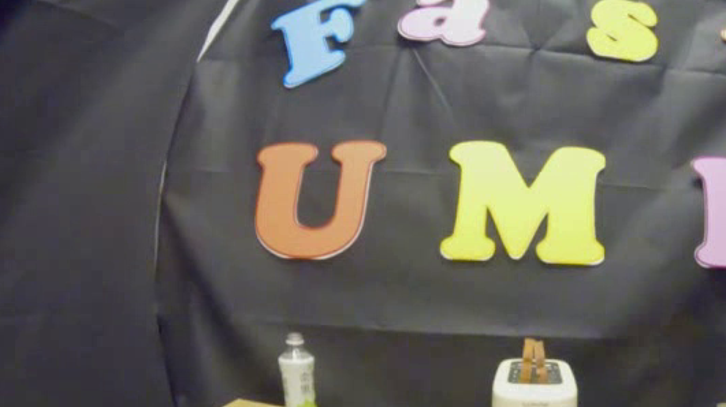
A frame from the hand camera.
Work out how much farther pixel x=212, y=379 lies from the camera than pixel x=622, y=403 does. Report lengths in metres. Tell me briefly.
Looks like 0.302 meters.
